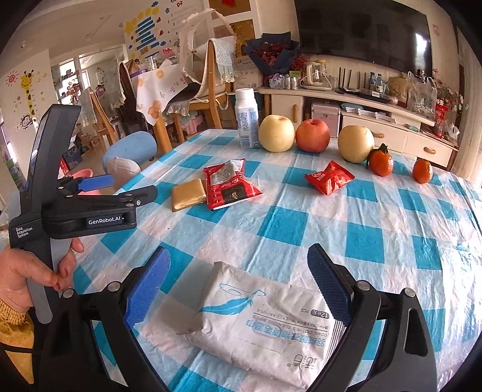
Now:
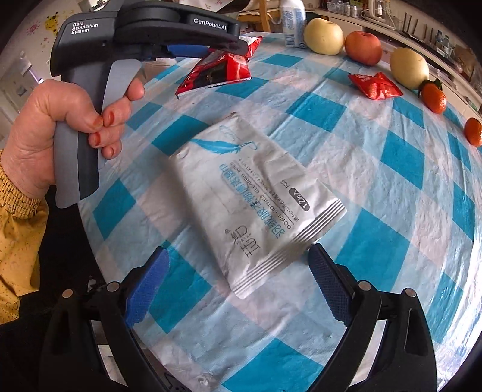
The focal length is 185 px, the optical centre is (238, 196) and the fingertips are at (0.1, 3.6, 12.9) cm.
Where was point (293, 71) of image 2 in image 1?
[255, 182]
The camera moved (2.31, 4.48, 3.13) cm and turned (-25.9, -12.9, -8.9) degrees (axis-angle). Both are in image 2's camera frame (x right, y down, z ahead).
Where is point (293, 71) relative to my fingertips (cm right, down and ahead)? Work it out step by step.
In image 1: (255, 182)
Lens distortion: too large to triangulate
Depth by eye ≈ 22.2 cm
Right of the camera ≈ 8.3 cm
Down from the camera ≈ -18.7 cm
Offset = (right, down, depth) - fingertips = (8.3, -18.7, 22.2) - (0.1, 3.6, 12.9) = (8.2, -22.3, 9.3) cm
Between the fingers? no
